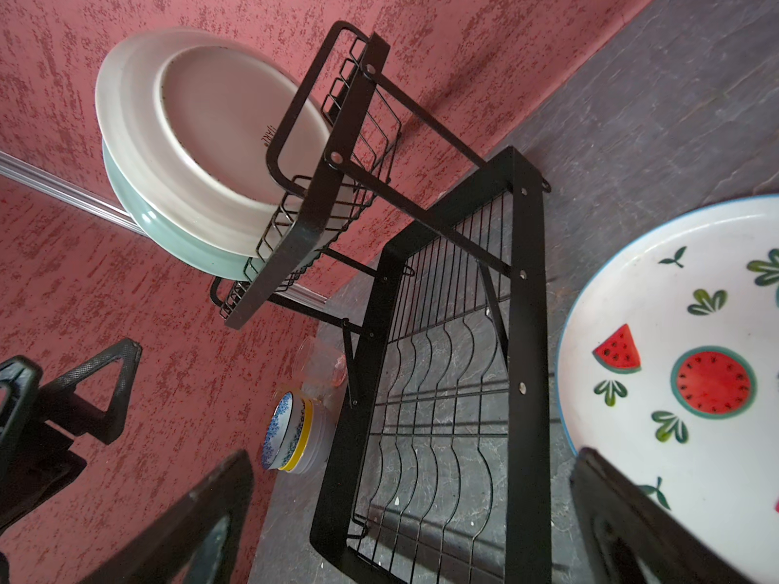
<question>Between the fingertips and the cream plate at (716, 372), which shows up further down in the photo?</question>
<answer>the fingertips</answer>
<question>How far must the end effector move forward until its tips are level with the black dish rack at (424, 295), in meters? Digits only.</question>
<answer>0.369</answer>
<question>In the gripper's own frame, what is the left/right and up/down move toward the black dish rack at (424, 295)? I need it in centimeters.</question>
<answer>right by 3.1 / down by 14.7</answer>
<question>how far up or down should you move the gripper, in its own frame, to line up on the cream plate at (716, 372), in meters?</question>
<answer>down by 0.047</answer>
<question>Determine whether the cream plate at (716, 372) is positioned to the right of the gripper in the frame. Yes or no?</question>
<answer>yes</answer>
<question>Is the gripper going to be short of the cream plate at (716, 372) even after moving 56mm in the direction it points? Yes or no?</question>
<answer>yes</answer>
